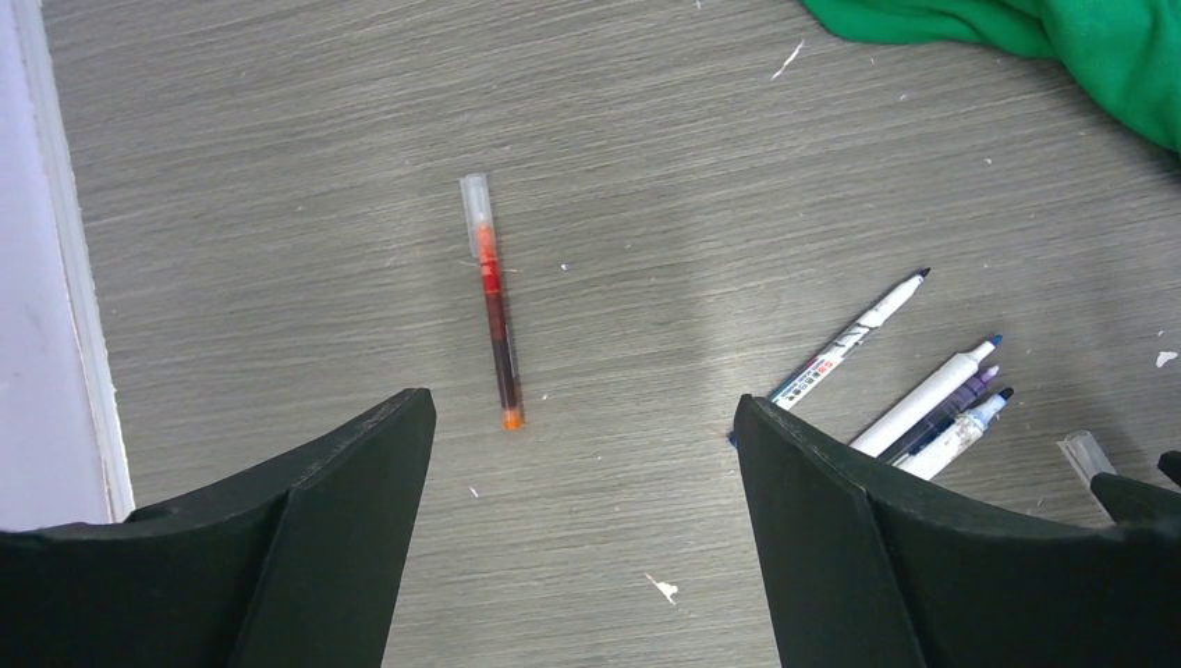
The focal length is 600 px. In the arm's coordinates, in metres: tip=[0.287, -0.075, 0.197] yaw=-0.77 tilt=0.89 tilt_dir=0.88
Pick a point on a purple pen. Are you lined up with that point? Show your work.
Purple pen: pixel (940, 416)
Spot straight below the gripper: (619, 373)
Error right in the image ≈ 0.164 m
Error up in the image ≈ -0.022 m
Image right, in the arm's axes = (cos(yaw), sin(yaw)) = (cos(-0.77), sin(-0.77)) = (0.718, -0.696)
Image up, in the arm's axes = (-sin(yaw), cos(yaw)) = (0.696, 0.718)
Move = error right × image right + error up × image up = 0.164 × (0.718, -0.696) + (-0.022) × (0.696, 0.718) = (0.102, -0.130) m
Target = tip + move = (0.287, -0.075) + (0.102, -0.130) = (0.389, -0.205) m
Length of the move = √(0.102² + (-0.130)²) = 0.165 m
Lined up (within 0.02 m)? 0.165 ≥ 0.02, so no
